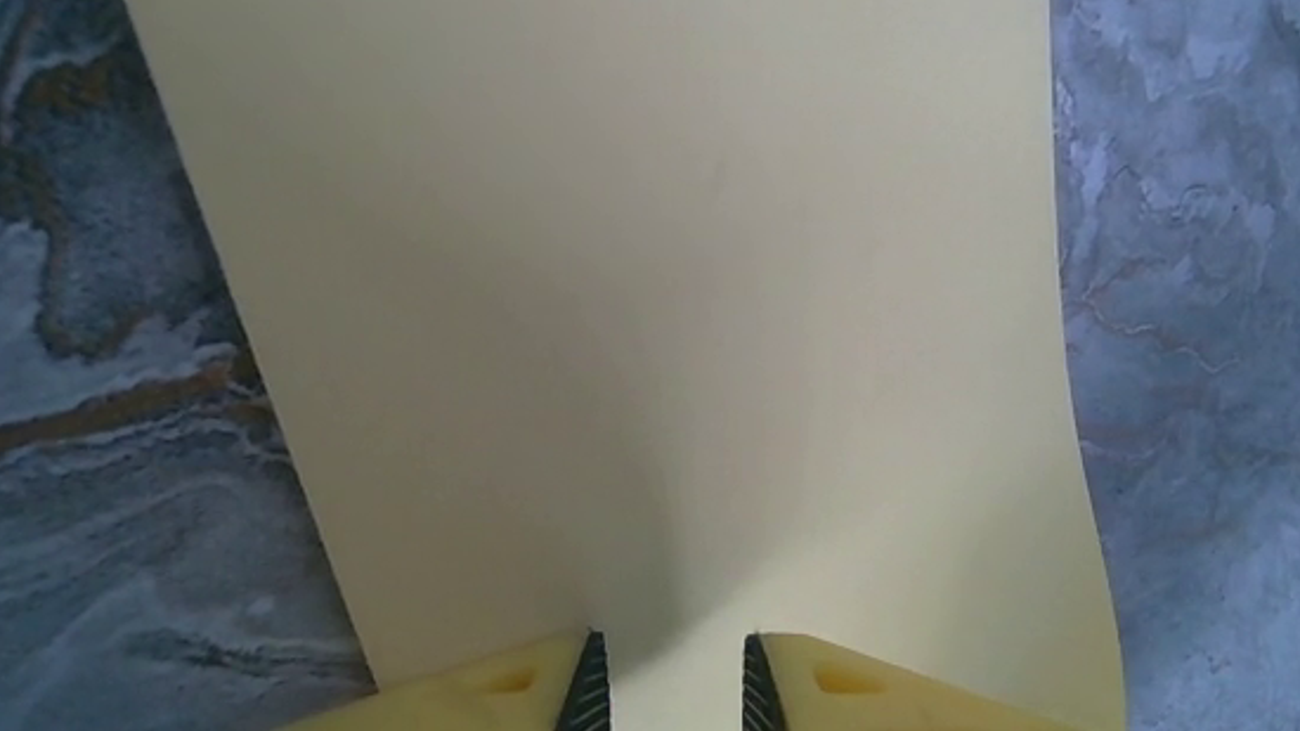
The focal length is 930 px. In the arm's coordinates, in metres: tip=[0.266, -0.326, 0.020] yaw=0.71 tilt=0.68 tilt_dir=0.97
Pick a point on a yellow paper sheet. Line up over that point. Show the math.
Yellow paper sheet: pixel (608, 95)
Going straight down, the gripper lands at: (637, 655)
Gap right in the image ≈ -0.003 m
Gap up in the image ≈ 0.058 m
Image right, in the arm's axes = (cos(yaw), sin(yaw)) = (cos(0.71), sin(0.71)) = (0.758, 0.652)
Image up, in the arm's axes = (-sin(yaw), cos(yaw)) = (-0.652, 0.758)
Move = gap right * image right + gap up * image up = -0.003 * (0.758, 0.652) + 0.058 * (-0.652, 0.758) = (-0.040, 0.042) m
New position = tip + move = (0.266, -0.326) + (-0.040, 0.042) = (0.226, -0.284) m
Distance to move = sqrt((-0.040)^2 + 0.042^2) = 0.058 m
Lined up to begin with (within 0.02 m)? 0.058 >= 0.02, so no
